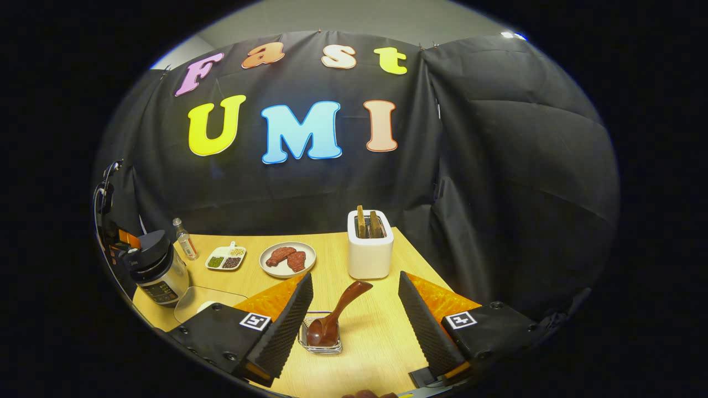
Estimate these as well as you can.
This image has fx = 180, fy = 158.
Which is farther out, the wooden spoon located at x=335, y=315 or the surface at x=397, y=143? the surface at x=397, y=143
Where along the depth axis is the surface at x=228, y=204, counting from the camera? 68.8 cm
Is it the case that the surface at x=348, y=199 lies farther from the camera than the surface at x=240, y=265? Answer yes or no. yes
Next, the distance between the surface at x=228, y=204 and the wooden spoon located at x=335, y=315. 75.0 cm
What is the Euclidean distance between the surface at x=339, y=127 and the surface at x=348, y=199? 39.2 cm
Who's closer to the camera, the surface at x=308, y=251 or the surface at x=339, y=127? the surface at x=308, y=251
